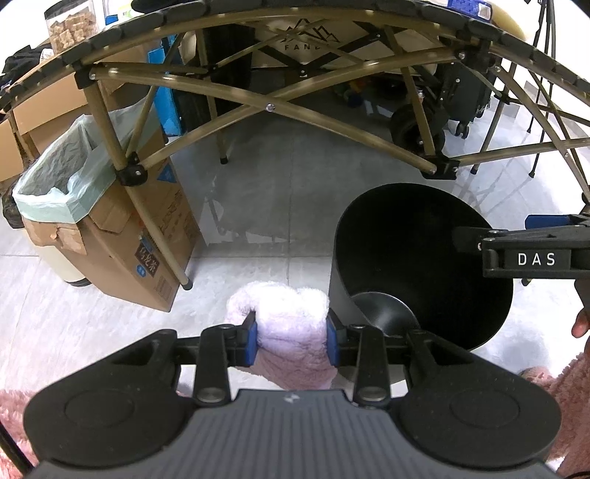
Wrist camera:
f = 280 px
Prompt: What's the camera's distance to the surface at (173,457)? (Unit: centimeters)
Response: 3.7 cm

Prompt: Which is farther away in this picture, the pale lilac fluffy wad at pixel (291,324) or the round black bin at pixel (424,258)?
Response: the round black bin

Prompt: Need depth of the surface at (296,114) from the camera. (Unit: centimeters)
Response: 24.2 cm

Prompt: Say the depth of the surface at (286,89). (Unit: centimeters)
Response: 23.5 cm

